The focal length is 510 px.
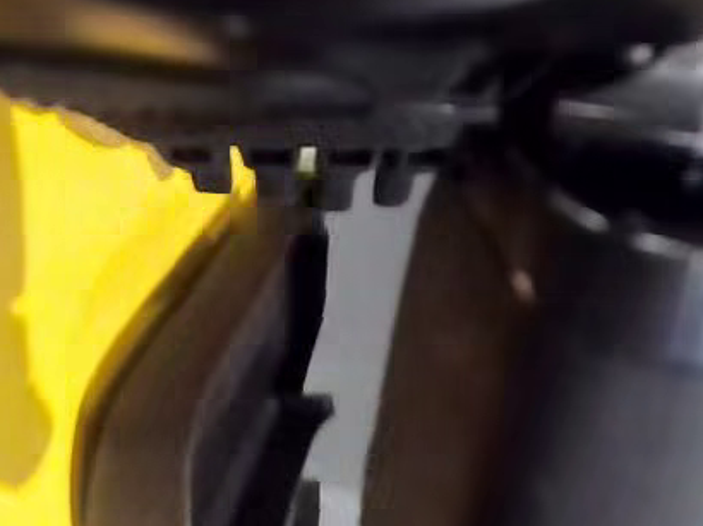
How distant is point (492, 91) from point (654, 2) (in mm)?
17

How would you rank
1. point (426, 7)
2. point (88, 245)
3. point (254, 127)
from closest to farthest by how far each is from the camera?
point (426, 7)
point (254, 127)
point (88, 245)

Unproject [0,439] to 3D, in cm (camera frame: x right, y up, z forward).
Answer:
(-8.4, -4.2, 11.8)

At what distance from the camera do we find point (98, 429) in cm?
16.2

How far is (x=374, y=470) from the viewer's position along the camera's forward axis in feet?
0.286

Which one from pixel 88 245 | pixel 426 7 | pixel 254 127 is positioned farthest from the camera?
pixel 88 245

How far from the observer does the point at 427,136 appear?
0.074 m

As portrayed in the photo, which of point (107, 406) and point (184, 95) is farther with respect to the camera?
point (107, 406)

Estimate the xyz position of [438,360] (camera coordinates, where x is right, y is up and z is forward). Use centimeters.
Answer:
(1.1, -1.3, 6.9)

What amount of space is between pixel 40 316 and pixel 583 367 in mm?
130

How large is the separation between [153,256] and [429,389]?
0.477ft

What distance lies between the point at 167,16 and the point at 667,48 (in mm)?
51

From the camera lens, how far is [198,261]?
22.3 centimetres

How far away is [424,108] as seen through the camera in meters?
0.065

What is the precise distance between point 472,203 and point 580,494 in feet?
0.108

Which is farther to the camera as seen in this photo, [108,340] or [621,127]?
[108,340]

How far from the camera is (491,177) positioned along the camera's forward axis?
6.2 centimetres

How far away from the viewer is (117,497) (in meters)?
0.155

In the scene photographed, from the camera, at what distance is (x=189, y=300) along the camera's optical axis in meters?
0.205

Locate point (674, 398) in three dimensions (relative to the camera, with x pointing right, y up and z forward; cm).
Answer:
(2.9, -1.2, 5.1)

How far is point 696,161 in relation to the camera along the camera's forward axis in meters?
0.059

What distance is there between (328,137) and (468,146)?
21 millimetres

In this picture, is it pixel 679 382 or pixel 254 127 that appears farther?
pixel 254 127
